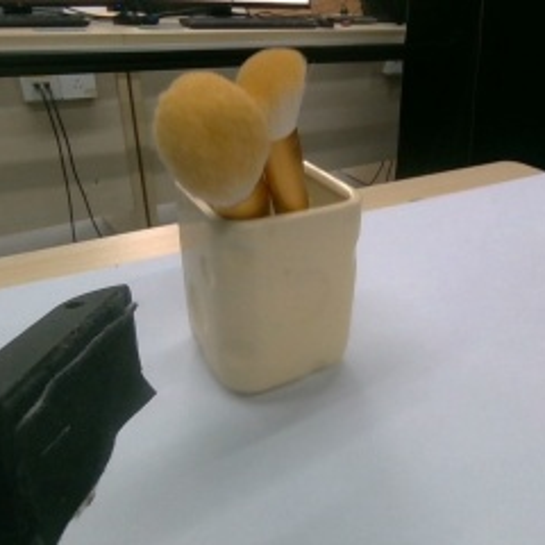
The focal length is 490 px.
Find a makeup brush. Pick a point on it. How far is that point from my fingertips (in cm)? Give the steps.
Where the fingertips would meet: at (356, 305), depth ≈ 11.4 cm
Makeup brush: at (271, 76), depth ≈ 19.4 cm
Ahead = object depth - fingertip depth = 19.4 - 11.4 = 8.0 cm
Right of the fingertips ≈ -2.6 cm
Down from the fingertips ≈ -8.5 cm
Distance = √(ahead² + right² + down²) = √(8.0² + (-2.6)² + (-8.5)²) = 12.0 cm
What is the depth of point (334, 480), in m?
0.234
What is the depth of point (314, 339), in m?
0.276
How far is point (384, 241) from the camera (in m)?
0.451
